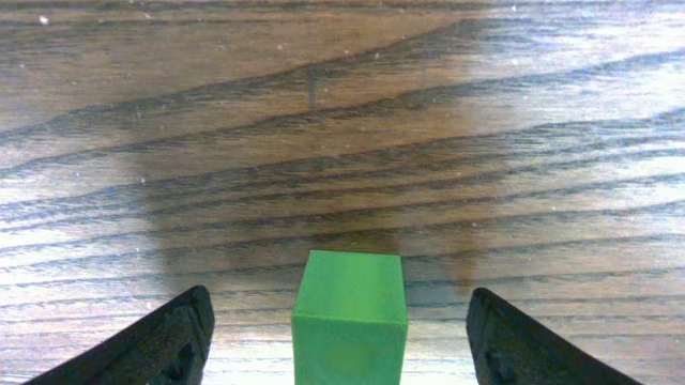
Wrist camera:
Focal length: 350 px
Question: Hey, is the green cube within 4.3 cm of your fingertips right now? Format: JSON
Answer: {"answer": true}

